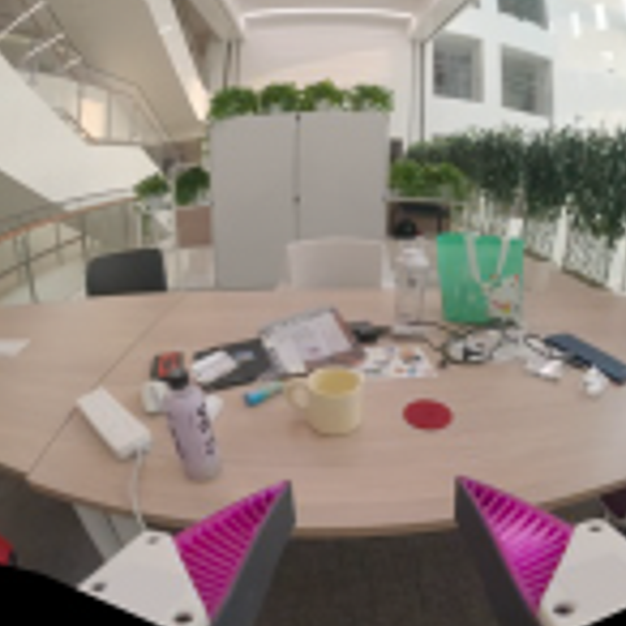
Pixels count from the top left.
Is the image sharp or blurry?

The image is somewhat blurry and low in resolution, so fine details and small text are hard to make out.

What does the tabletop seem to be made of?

It seems to be made of light wood or a wood-look laminate.

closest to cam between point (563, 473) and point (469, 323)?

Point (563, 473).

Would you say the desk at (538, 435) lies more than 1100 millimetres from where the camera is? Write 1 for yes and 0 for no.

0

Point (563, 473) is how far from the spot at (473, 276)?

648 millimetres.

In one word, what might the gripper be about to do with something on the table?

Grasping

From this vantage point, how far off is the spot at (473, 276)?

984 millimetres.

